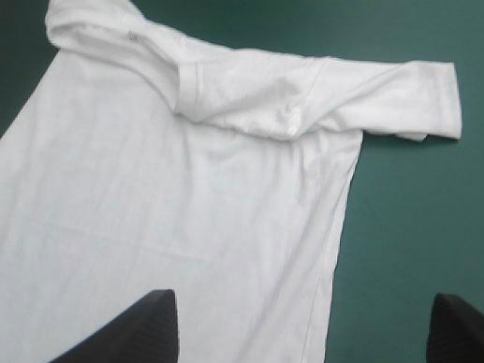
From the camera's point of view, which way should the gripper move to get away from the sleeve seen at (411, 94), left or right?
=> left
Turning the camera which way, right or left, would fail to move the sleeve seen at (411, 94) toward the centre of the frame?
=> left
